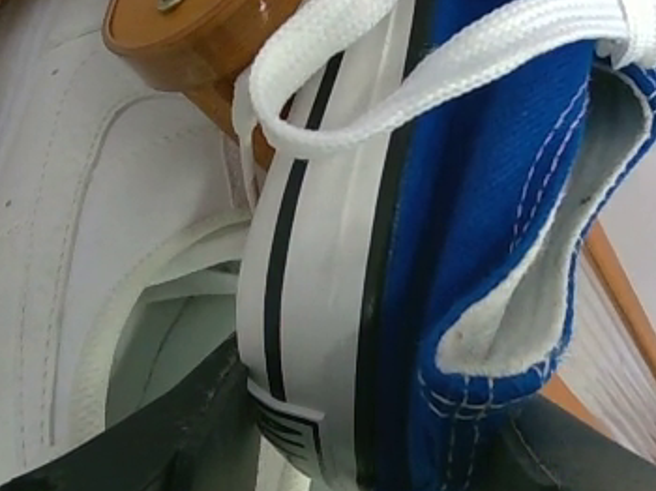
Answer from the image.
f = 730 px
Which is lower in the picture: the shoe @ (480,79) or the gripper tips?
The gripper tips are lower in the picture.
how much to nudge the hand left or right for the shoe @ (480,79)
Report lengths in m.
About 0.017 metres to the right.
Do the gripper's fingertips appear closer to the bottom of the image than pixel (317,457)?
No.
